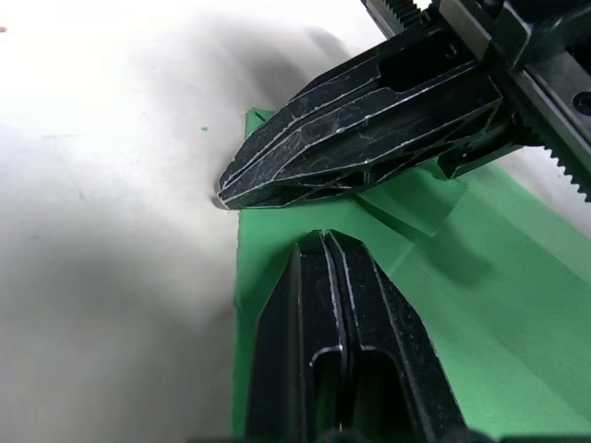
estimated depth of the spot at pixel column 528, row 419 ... 9.4 centimeters
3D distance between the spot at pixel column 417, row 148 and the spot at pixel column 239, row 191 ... 4.8 centimeters
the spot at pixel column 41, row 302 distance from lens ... 8.2 centimeters
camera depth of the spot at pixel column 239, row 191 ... 10.0 centimeters
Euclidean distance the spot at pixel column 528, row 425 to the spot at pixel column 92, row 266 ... 11.8 centimeters
